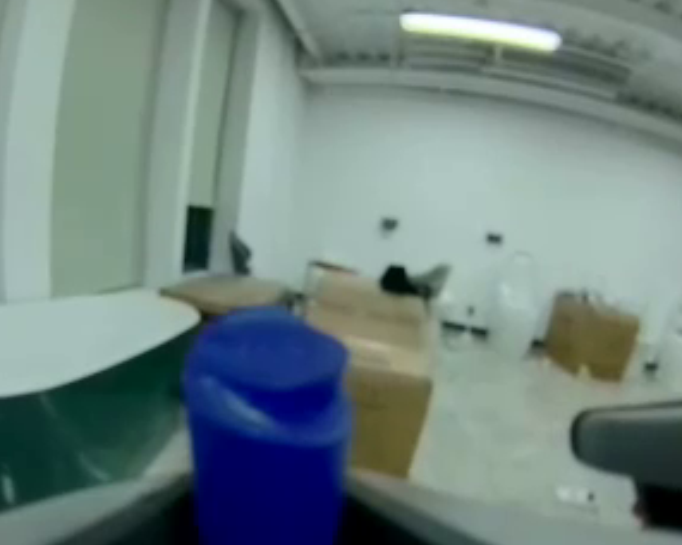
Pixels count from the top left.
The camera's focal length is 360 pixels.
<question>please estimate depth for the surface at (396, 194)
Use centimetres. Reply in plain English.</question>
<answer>The camera is separated from the surface at (396, 194) by 373 centimeters.</answer>
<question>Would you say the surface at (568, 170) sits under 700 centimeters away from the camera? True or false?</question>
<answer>True.</answer>
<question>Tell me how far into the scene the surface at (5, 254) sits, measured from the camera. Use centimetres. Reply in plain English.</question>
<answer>The scene depth at the surface at (5, 254) is 88 centimeters.</answer>
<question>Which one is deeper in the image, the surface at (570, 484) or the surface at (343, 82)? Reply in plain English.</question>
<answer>Ranking the surface at (343, 82) and the surface at (570, 484) by depth, the farther comes out as the surface at (343, 82).</answer>
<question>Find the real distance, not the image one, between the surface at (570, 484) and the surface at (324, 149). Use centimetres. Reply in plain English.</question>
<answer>The surface at (324, 149) lies at a distance from the surface at (570, 484) of about 346 centimeters.</answer>
